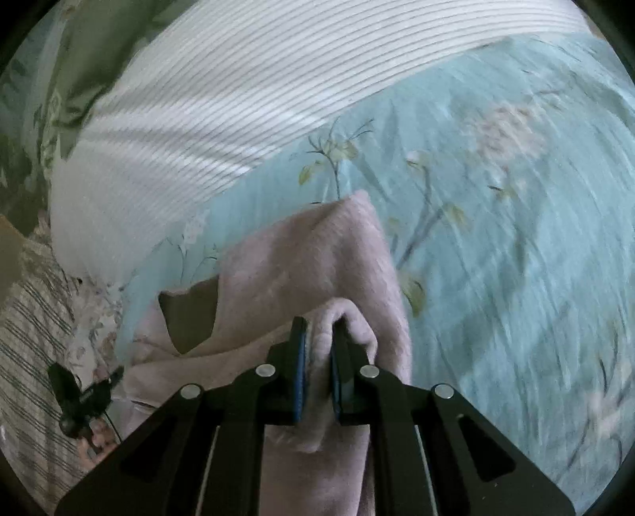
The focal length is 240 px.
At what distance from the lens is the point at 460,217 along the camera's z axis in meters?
0.111

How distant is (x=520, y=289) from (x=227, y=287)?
0.695 feet

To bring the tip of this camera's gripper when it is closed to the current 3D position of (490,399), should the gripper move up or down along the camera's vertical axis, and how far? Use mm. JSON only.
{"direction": "down", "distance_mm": 21}

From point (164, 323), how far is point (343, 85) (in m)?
0.389

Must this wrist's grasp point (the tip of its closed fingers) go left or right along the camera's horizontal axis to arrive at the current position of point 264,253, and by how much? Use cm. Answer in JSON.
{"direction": "left", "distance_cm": 4.2}

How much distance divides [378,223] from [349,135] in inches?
4.46

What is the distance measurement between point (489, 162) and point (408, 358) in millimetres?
117

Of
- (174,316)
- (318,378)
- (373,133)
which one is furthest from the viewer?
(174,316)

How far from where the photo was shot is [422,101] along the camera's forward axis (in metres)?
0.160

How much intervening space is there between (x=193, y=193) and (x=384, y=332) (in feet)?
1.125

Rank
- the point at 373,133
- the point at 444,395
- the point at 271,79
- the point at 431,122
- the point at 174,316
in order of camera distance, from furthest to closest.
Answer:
the point at 174,316 > the point at 271,79 > the point at 373,133 > the point at 431,122 > the point at 444,395

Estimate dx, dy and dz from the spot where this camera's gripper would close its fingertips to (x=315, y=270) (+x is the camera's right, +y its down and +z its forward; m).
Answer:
(-0.002, -0.032, 0.012)

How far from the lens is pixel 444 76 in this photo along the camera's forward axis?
0.155 m

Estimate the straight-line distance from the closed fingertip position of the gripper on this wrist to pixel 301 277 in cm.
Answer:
3.5

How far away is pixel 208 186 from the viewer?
32.4cm

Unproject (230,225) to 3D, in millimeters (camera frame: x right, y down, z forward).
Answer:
(-103, -45, 280)

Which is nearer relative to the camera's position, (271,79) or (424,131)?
(424,131)

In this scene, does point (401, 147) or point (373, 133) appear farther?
point (373, 133)

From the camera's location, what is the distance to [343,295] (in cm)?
12.3

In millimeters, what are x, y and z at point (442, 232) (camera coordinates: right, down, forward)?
(66, -16, 115)

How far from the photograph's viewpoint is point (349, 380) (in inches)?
2.93

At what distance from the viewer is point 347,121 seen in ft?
0.704

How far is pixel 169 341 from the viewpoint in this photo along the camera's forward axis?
27.7cm

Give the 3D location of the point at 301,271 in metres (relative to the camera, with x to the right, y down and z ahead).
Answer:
(-0.009, 0.005, 0.149)

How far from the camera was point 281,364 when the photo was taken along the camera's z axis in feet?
0.270

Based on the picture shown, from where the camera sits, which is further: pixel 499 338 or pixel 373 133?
pixel 373 133

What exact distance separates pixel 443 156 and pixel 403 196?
0.130 feet
